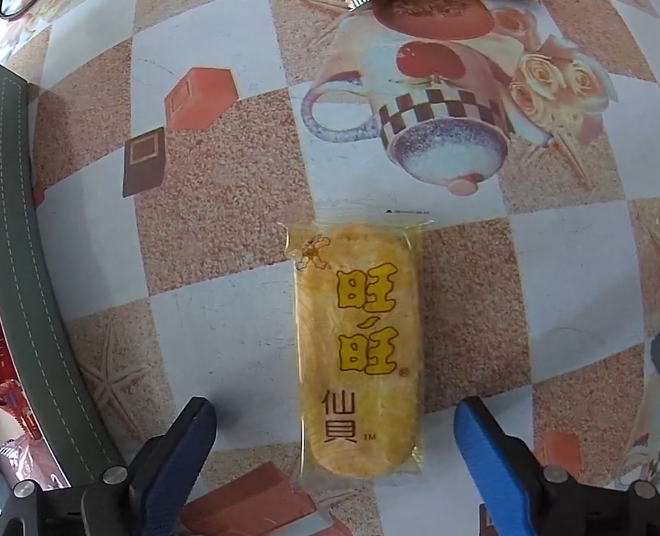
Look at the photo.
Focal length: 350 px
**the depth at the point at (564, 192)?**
0.11m.

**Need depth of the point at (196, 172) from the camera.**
0.12m.

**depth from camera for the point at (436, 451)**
0.11m.

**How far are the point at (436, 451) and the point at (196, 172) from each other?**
0.13m.

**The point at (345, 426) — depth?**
0.10m.

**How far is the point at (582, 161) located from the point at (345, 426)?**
0.13m.

